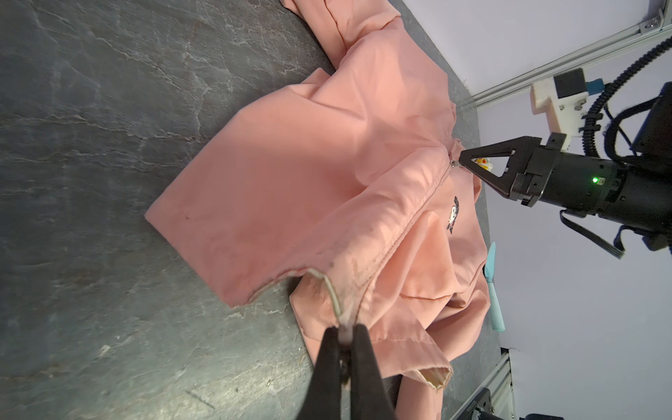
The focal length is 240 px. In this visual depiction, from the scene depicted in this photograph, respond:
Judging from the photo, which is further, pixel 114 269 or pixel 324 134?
pixel 324 134

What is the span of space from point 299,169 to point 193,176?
3.29 inches

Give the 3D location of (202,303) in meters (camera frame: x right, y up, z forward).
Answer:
(-0.098, -0.065, 0.167)

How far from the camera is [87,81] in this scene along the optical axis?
0.141 meters

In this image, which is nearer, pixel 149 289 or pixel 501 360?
pixel 149 289

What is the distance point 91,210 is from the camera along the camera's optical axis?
0.444 feet

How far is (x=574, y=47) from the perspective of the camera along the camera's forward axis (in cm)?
60.8

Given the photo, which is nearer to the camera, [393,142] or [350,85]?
[350,85]

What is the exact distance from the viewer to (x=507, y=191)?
11.28 inches

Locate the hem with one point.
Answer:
(334,295)

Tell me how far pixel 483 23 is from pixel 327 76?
1.684 feet

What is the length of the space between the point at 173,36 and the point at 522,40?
76.1 cm

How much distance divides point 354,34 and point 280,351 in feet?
1.033

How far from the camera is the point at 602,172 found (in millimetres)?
240

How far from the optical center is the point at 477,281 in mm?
362

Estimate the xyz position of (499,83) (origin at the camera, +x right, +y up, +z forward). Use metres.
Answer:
(0.493, 0.356, 0.731)

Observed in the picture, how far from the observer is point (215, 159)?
178mm

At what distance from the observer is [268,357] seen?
19.5cm
